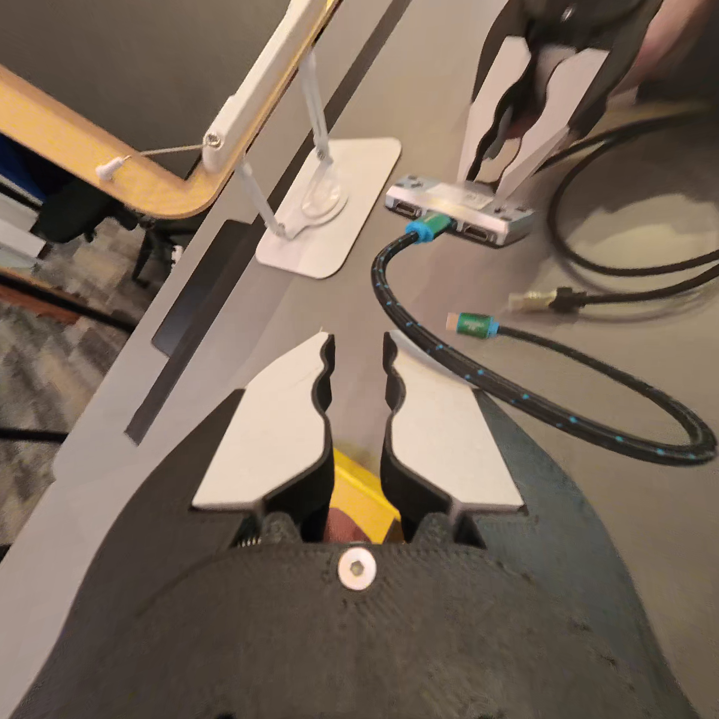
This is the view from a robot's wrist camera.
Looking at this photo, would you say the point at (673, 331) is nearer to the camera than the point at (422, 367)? no
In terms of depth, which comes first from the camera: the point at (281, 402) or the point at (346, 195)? the point at (281, 402)
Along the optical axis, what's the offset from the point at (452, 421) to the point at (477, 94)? 141 millimetres
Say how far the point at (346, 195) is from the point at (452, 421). 415 millimetres
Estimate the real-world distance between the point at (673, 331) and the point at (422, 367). 254 millimetres
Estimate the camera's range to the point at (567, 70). 196 millimetres
